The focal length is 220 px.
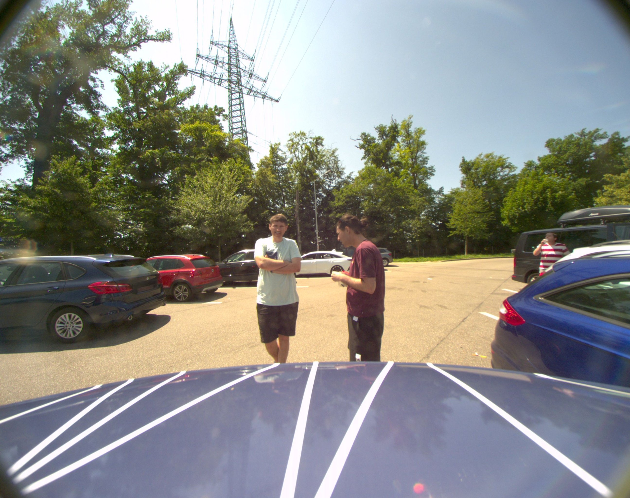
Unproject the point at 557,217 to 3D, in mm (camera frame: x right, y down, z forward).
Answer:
(25076, -3564, 23004)

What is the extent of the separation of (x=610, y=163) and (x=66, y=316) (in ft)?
251

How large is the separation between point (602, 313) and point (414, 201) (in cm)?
2580

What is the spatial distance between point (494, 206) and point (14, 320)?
5368 centimetres

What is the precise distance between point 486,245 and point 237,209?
39.7m

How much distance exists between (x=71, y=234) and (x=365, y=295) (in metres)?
16.8

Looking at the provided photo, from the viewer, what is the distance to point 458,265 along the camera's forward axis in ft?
56.3

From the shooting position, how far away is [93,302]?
392cm

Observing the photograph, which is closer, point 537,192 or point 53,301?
point 53,301

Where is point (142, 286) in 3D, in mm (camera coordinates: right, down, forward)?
(-3679, 747, 4684)

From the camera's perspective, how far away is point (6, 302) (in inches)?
147

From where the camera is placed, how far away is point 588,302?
140cm

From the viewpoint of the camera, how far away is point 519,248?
6.98 m

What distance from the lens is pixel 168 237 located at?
66.5 feet

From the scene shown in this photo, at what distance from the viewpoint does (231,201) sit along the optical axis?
62.5ft

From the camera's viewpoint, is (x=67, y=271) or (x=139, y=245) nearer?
(x=67, y=271)

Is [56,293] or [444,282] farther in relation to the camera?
[444,282]

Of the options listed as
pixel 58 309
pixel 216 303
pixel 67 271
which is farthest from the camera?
pixel 216 303

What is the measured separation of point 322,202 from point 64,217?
23.3 metres

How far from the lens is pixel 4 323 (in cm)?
374

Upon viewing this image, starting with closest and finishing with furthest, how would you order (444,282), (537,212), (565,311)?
(565,311), (444,282), (537,212)

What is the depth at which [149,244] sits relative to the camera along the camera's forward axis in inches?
779

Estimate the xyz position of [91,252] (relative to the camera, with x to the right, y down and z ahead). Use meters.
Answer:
(-18.11, 0.11, 17.86)
